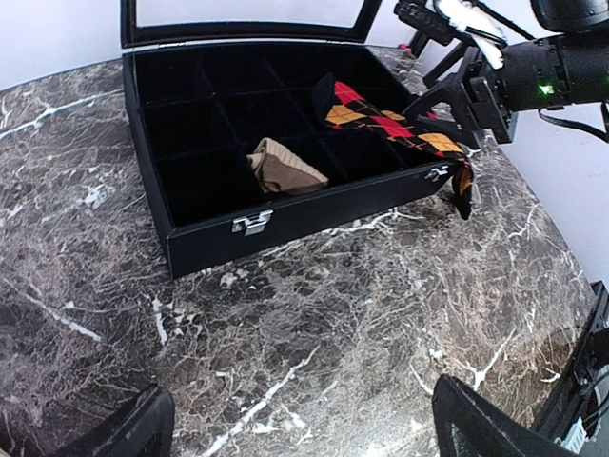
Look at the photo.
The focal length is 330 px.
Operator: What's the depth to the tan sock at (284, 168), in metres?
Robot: 0.304 m
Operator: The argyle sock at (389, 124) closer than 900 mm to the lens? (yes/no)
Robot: yes
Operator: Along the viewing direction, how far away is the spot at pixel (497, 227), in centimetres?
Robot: 43.8 cm
